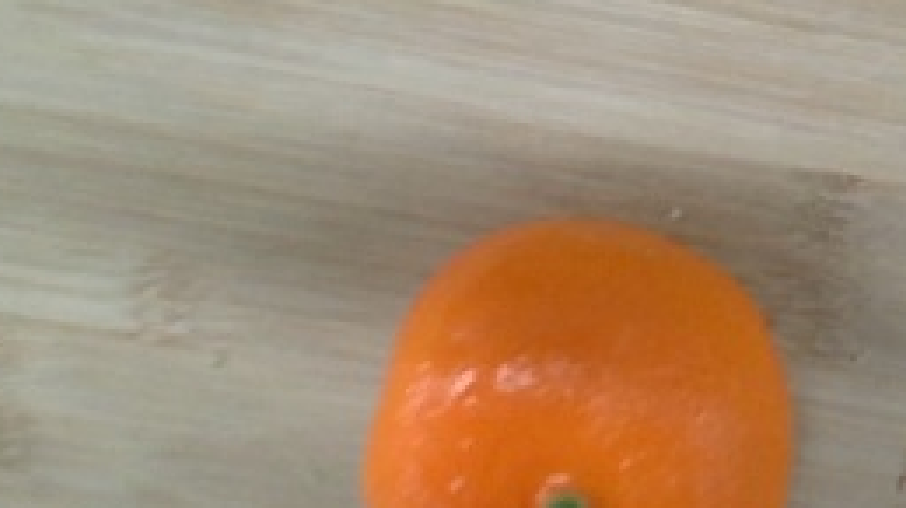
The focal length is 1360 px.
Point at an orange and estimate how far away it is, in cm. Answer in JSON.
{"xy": [575, 464], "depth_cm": 20.8}
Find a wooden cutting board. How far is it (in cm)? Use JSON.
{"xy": [218, 103], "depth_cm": 25.2}
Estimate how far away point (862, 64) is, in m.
0.25
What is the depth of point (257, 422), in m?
0.27
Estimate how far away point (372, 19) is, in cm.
24.8
